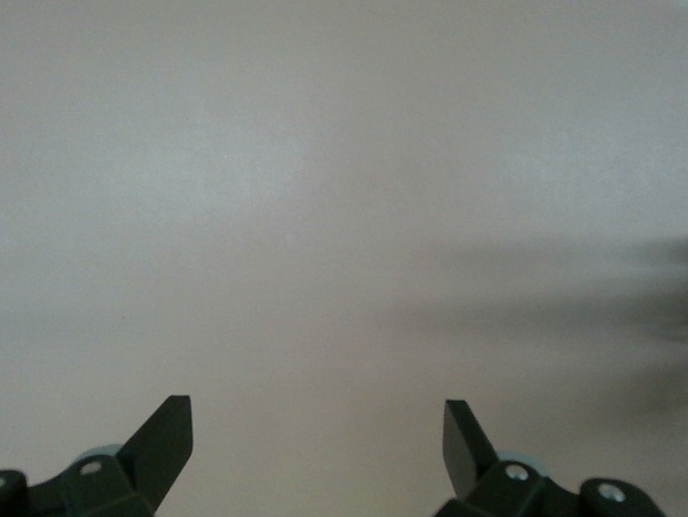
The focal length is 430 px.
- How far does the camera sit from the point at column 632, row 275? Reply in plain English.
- From the viewpoint of this photo, the point at column 632, row 275 is 58.5 cm away.
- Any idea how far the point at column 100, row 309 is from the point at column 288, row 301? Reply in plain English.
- The real-world distance between the point at column 100, row 309 and the point at column 288, row 301 is approximately 27.1 cm.
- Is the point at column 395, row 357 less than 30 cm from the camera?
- no
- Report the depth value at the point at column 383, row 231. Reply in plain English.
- From the lens, the point at column 383, row 231 is about 58.7 cm away.
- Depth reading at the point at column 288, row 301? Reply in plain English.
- The point at column 288, row 301 sits 60.1 cm from the camera.
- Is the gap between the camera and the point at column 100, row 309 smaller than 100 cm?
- yes
